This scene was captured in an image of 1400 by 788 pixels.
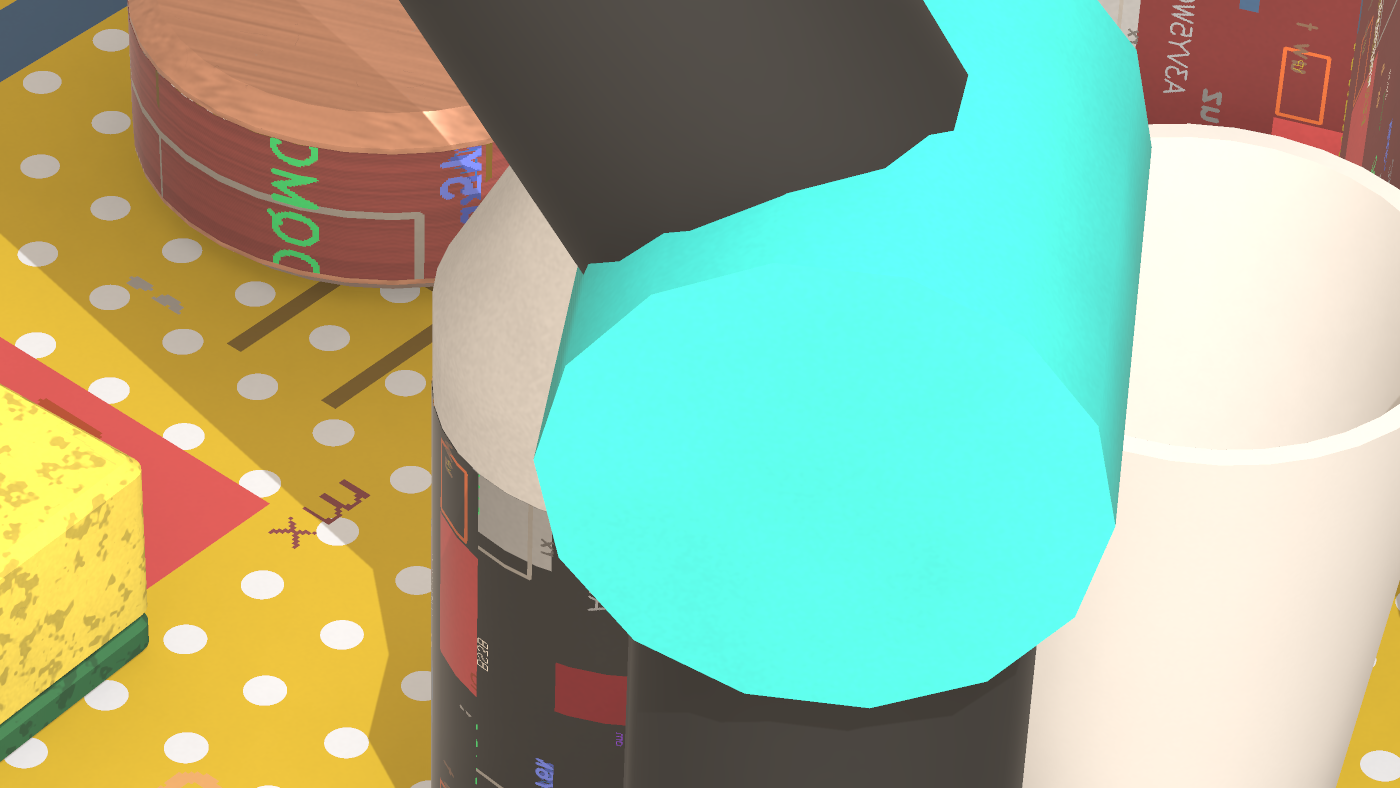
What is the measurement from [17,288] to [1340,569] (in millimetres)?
251

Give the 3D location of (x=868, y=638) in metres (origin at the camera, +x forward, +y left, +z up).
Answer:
(0.556, -0.018, -0.026)

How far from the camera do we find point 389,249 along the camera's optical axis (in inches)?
32.72

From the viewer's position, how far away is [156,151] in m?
0.845

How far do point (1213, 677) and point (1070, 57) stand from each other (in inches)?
5.71

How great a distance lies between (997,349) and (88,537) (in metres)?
0.250

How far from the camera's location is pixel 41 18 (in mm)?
894

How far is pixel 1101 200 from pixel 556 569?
5.42 inches

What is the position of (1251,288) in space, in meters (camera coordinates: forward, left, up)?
(0.722, -0.075, 0.014)

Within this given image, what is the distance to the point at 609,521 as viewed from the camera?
1.803 feet

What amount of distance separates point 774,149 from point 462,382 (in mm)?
143

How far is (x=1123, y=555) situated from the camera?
67.4 cm

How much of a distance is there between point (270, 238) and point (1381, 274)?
204 millimetres

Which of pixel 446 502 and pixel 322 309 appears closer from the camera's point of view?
pixel 446 502

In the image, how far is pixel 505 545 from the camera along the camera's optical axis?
2.218 ft

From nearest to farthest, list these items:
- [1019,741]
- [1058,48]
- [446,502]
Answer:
[1058,48] < [1019,741] < [446,502]

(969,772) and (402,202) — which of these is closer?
(969,772)

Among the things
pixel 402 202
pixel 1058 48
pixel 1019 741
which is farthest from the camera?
pixel 402 202

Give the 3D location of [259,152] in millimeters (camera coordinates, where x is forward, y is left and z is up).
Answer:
(824, 69, 38)

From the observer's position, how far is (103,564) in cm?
75.5

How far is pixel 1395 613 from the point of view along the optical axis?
0.790 m

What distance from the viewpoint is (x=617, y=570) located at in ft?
1.817
